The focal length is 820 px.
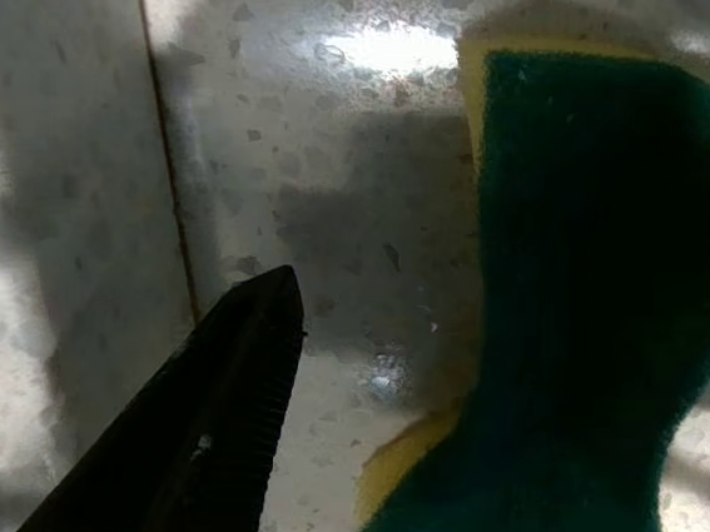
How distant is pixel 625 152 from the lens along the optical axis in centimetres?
10.4

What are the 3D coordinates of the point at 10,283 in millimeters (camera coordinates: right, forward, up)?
(-37, 99, -2)

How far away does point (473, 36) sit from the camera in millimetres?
112

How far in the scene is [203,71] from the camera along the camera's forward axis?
0.12 m

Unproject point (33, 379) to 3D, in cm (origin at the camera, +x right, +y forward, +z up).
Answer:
(-3.7, 10.4, -1.4)

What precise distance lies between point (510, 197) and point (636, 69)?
23mm

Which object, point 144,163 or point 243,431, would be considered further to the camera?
point 144,163

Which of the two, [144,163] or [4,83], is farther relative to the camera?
[144,163]

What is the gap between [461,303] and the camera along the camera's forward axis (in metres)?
0.13

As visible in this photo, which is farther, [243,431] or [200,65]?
[200,65]

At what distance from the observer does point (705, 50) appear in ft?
0.35

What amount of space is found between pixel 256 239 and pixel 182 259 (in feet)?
0.04

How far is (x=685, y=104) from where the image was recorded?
10.1 centimetres

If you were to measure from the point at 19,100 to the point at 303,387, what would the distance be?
0.204 feet

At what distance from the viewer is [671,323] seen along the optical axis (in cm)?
11.0

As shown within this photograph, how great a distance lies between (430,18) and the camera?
4.41 inches

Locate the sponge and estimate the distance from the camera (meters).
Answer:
(596,313), 0.112 meters

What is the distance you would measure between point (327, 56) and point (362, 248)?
0.03m
